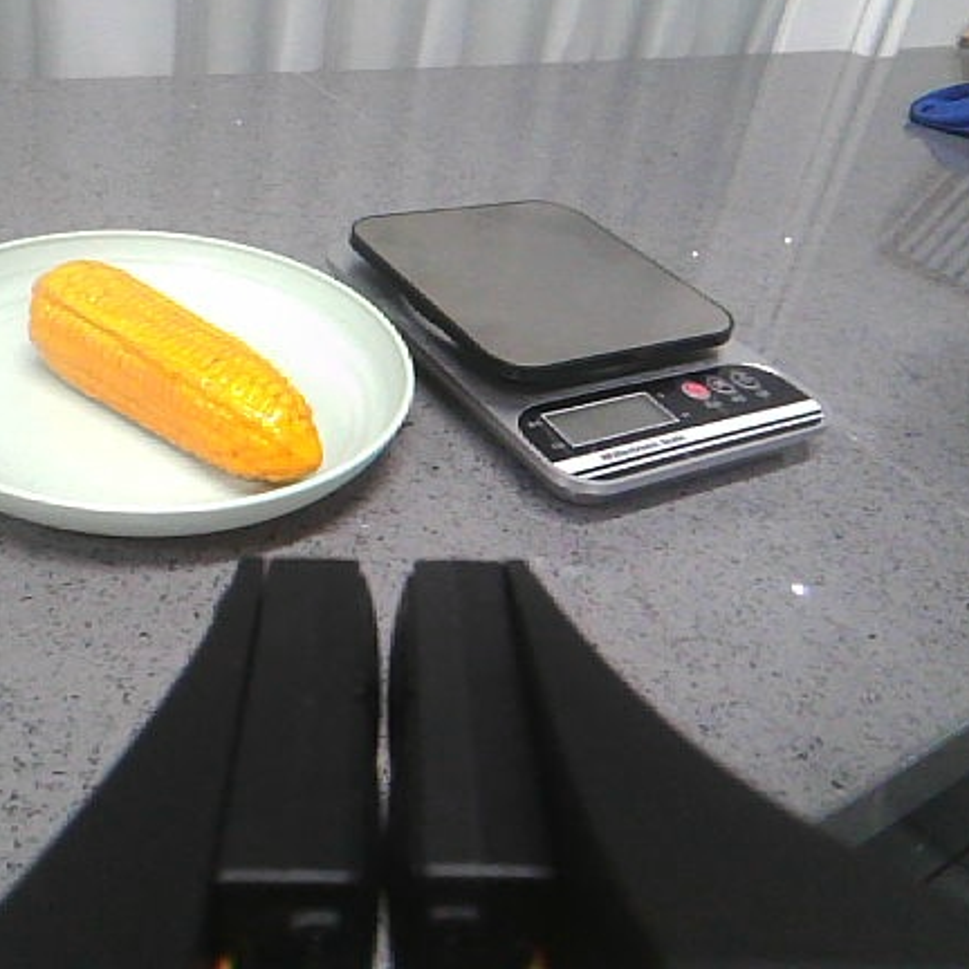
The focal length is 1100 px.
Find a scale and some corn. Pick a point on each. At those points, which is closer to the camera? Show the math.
Scale: at (606, 373), depth ≈ 44.8 cm
Corn: at (113, 335), depth ≈ 38.8 cm
Compare the depths: 38.8 < 44.8
Closer: corn
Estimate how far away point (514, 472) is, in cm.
42.1
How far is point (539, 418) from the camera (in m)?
0.416
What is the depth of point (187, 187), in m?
0.620
